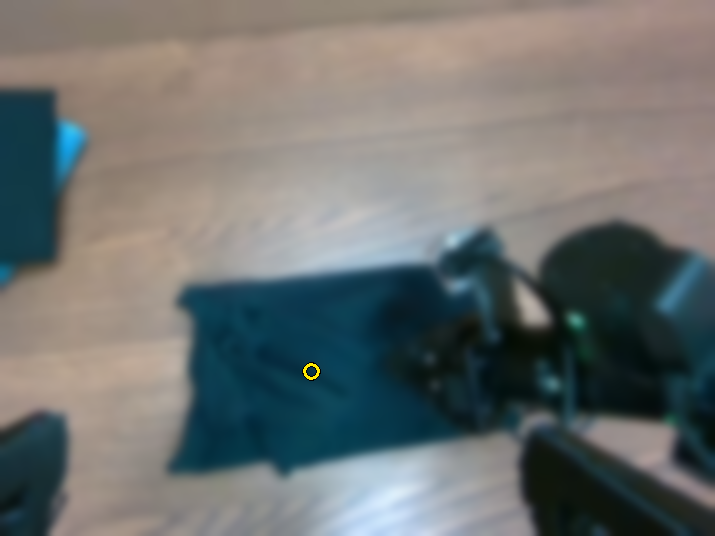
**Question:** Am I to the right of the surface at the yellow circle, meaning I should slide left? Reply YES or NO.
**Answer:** NO

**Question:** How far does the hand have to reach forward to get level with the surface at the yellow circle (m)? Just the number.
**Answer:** 0.313

